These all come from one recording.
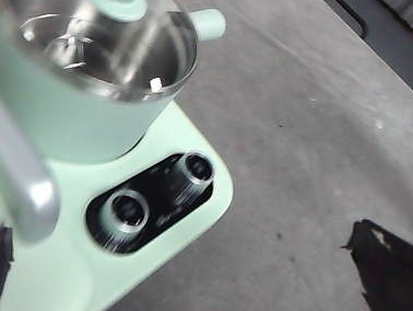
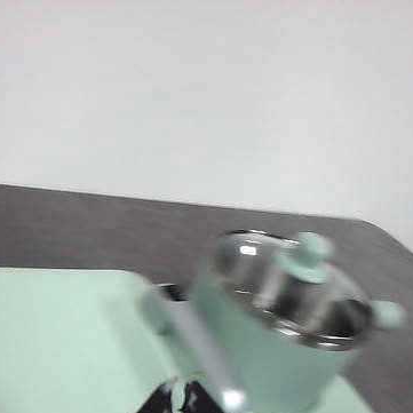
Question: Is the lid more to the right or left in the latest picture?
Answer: Right

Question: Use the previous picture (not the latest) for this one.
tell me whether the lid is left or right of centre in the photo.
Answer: Left

